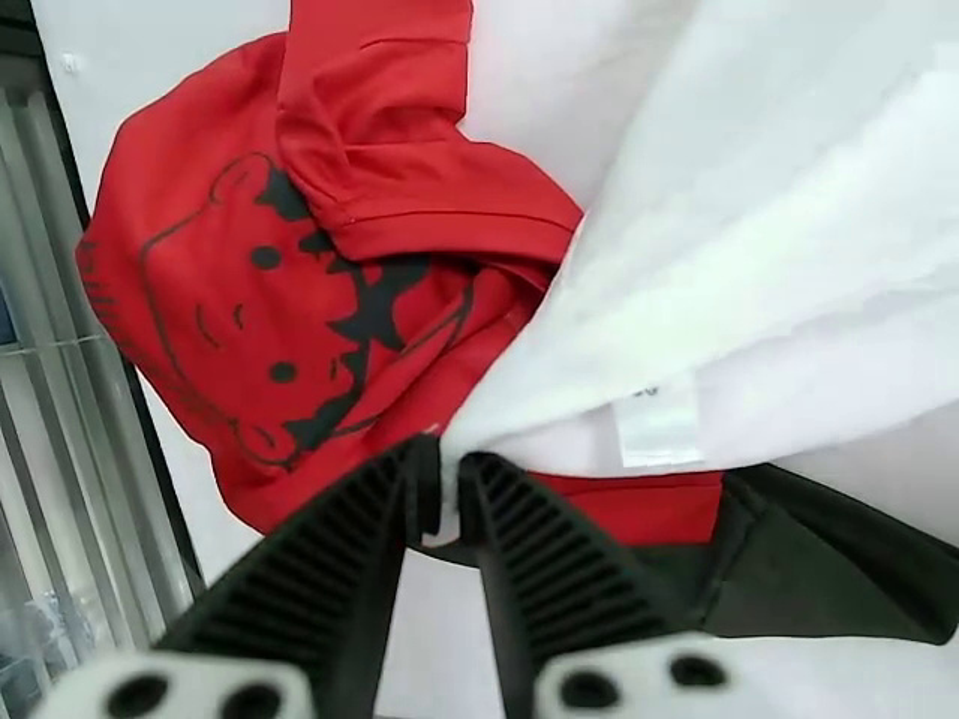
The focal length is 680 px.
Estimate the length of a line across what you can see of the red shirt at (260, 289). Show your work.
Physical span ≈ 16.3 cm
Endpoints: (142, 371), (473, 143)
Span in the image = sqrt((473 - 142)^2 + (371 - 143)^2) = 402 px
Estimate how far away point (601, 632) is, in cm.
8.3
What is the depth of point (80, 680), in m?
0.071
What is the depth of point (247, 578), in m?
0.091
